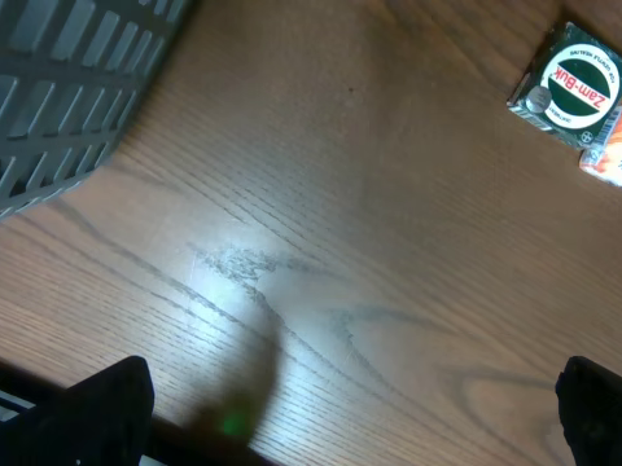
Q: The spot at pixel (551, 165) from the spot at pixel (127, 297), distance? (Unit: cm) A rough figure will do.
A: about 35 cm
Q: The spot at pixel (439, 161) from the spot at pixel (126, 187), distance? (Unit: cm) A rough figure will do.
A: about 24 cm
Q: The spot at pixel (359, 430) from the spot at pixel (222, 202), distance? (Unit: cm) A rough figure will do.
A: about 23 cm
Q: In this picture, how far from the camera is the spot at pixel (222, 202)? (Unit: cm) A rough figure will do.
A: about 33 cm
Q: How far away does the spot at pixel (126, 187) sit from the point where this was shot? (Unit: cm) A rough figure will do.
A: about 33 cm
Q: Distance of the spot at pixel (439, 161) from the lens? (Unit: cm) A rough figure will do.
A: about 31 cm
